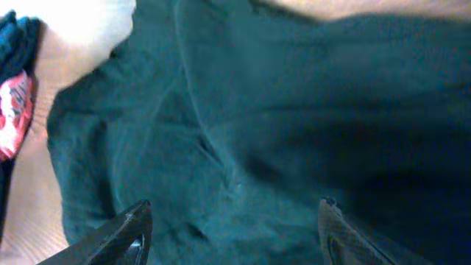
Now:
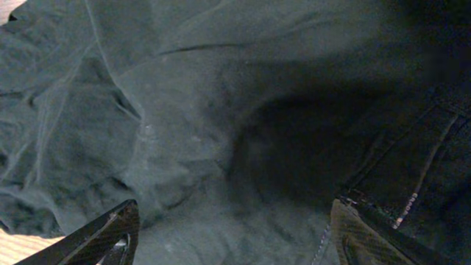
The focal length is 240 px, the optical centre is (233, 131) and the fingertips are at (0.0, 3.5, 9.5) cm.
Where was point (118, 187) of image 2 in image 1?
[194, 235]
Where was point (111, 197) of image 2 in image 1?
[187, 245]
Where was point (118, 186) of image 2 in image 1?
[194, 234]
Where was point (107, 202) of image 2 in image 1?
[183, 249]
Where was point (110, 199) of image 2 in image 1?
[186, 247]
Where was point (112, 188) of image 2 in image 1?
[189, 236]
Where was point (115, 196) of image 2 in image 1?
[190, 244]
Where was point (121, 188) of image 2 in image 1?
[197, 237]
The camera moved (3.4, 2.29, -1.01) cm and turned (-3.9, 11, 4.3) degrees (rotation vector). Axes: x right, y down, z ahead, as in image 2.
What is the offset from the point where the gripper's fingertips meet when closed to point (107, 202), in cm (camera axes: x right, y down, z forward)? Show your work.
In image 1: (183, 249)
Lens distortion: small
Corrected for the turn = (183, 249) rotated by (3.9, -11, -4.3) degrees = (144, 240)
Disparity in y = 240 - 202 = 38 px
Pixels from centre = 240 - 131 = 109 px
Depth = (focal length * move down - pixels from centre * move ahead) / disparity = (240 * 2.29 - 109 * (-1.01)) / 38 = (549.6 - (-110.09)) / 38 = 659.69 / 38 = 17.4 cm
Right of the camera = (x - centre x) * depth / focal length = (107 - 233) * 17.4 / 240 = -9.1 cm
Down from the camera = (y - centre y) * depth / focal length = (202 - 131) * 17.4 / 240 = 5.1 cm
Offset = (right, down, depth) - fingertips = (-9.1, 5.1, 17.4) - (0.0, 3.5, 9.5) = (-9.1, 1.6, 7.9) cm
Is that point where the fingertips would close? no
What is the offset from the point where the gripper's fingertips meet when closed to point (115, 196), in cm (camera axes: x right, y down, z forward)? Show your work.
In image 1: (190, 244)
Lens distortion: small
Corrected for the turn = (190, 244) rotated by (3.9, -11, -4.3) degrees = (151, 234)
Disparity in y = 234 - 196 = 38 px
Pixels from centre = 234 - 131 = 103 px
Depth = (focal length * move down - pixels from centre * move ahead) / disparity = (240 * 2.29 - 103 * (-1.01)) / 38 = (549.6 - (-104.03)) / 38 = 653.63 / 38 = 17.2 cm
Right of the camera = (x - centre x) * depth / focal length = (115 - 233) * 17.2 / 240 = -8.5 cm
Down from the camera = (y - centre y) * depth / focal length = (196 - 131) * 17.2 / 240 = 4.7 cm
Offset = (right, down, depth) - fingertips = (-8.5, 4.7, 17.2) - (0.0, 3.5, 9.5) = (-8.5, 1.2, 7.7) cm
Is that point where the fingertips would close? no
